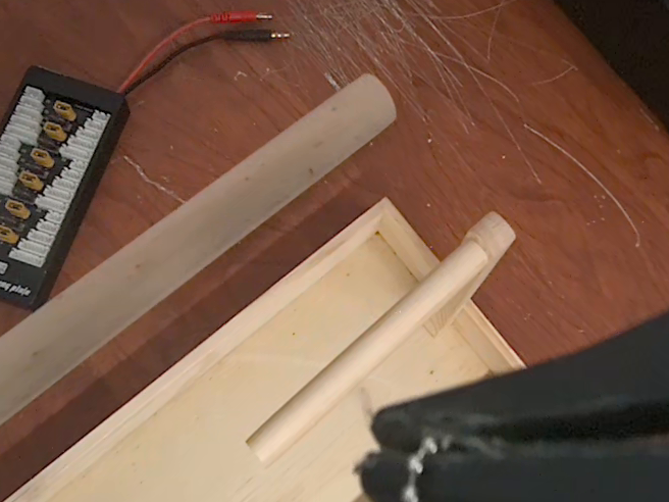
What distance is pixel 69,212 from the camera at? The distance between the camera and pixel 69,212 comes out to 17.5 in.
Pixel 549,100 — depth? Measured from the camera, pixel 549,100 is 20.1 in away.
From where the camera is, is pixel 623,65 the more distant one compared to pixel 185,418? Yes.
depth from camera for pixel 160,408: Pixel 160,408 has a depth from the camera of 16.8 in.
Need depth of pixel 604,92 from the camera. Seen from the camera, pixel 604,92 lies at a depth of 20.2 in.
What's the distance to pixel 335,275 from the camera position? The camera sees pixel 335,275 at a depth of 18.0 in.
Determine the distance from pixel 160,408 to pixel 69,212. The 3D distance between pixel 160,408 and pixel 69,212 comes to 5.1 in.
